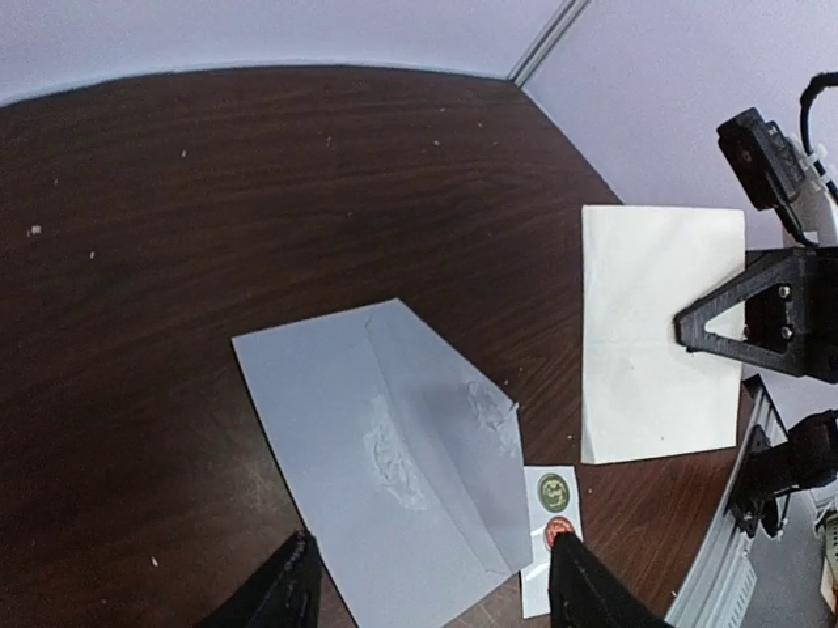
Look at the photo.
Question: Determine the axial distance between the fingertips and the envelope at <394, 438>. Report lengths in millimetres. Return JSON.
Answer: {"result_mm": 162}

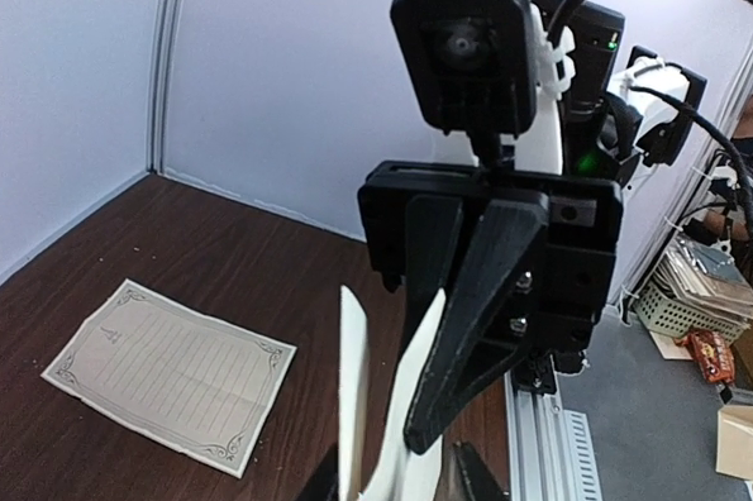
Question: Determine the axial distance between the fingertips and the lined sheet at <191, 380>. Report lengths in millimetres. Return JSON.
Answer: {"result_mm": 253}

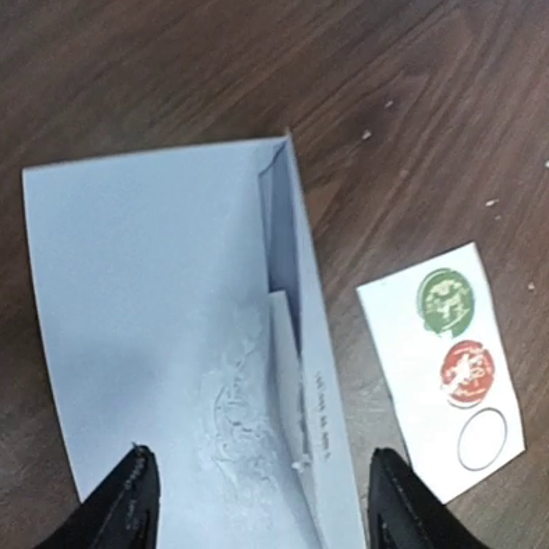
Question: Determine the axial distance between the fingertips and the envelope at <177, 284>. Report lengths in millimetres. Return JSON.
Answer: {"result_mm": 88}

